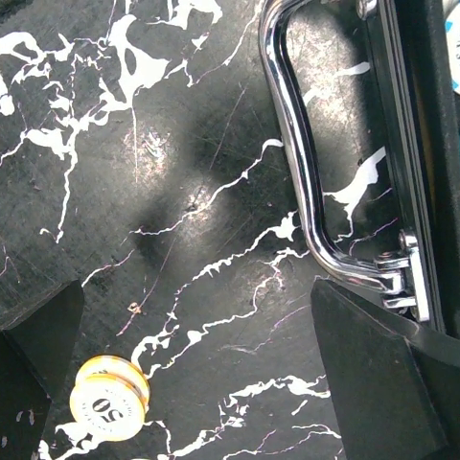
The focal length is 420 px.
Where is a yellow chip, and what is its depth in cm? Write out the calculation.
Location: (105, 400)
Edge pixels: (78, 382), (138, 431)
Size in pixels = sqrt((138 - 78)**2 + (431 - 382)**2) = 77 px
Physical size ~ 4.0 cm
Depth = focal length * physical size / size in pixels = 420 * 4.0 / 77 = 21.8 cm
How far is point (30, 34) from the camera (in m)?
0.169
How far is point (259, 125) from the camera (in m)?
0.167
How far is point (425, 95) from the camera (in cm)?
12.2
